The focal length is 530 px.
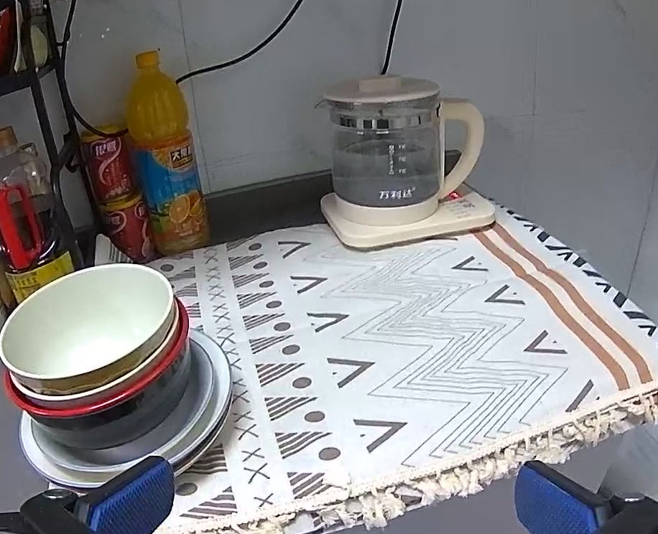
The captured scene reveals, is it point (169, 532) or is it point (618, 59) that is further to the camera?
point (618, 59)

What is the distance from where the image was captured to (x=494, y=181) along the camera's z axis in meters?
0.94

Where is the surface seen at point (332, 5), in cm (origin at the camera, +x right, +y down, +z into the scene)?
(0.3, -37.9, 70.5)

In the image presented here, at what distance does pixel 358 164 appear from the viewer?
0.66 m

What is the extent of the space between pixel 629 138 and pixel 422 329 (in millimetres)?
790

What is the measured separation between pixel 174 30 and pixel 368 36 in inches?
10.98

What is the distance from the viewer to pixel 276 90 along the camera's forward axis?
0.75 meters

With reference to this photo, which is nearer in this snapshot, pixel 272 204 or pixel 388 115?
pixel 388 115

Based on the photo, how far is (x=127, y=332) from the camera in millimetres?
447

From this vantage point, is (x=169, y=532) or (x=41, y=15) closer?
(x=169, y=532)

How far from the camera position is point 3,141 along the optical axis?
50.0 cm

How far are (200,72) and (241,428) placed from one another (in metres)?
0.48

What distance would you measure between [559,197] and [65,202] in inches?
35.09

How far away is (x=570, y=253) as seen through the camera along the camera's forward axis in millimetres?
648

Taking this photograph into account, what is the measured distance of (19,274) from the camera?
53.5 cm

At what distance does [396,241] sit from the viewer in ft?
2.23

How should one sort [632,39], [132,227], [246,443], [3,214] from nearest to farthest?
[246,443]
[3,214]
[132,227]
[632,39]

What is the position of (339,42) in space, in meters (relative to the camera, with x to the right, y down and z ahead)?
(0.013, -0.330, 0.736)

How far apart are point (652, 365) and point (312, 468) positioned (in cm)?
35.5

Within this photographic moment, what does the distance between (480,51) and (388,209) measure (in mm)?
358

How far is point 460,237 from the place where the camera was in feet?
2.29

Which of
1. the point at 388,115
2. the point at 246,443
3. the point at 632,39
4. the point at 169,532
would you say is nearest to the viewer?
the point at 169,532

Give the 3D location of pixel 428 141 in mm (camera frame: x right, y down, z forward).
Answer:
(123, -159, 651)
